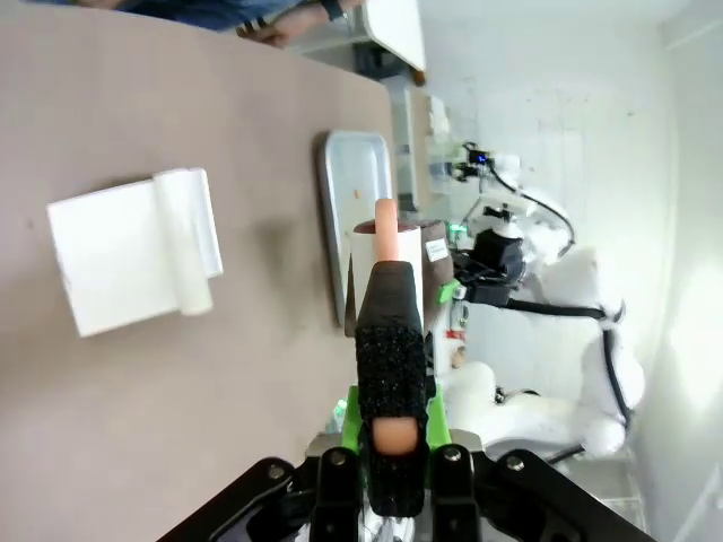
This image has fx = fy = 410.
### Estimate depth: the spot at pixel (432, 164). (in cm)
208.4cm

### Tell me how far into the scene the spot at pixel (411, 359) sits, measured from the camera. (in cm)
11.0cm

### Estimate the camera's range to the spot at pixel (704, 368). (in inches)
87.6in

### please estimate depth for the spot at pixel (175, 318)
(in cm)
36.1cm

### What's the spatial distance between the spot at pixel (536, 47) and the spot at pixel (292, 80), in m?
3.323m

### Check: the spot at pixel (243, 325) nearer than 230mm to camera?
nope

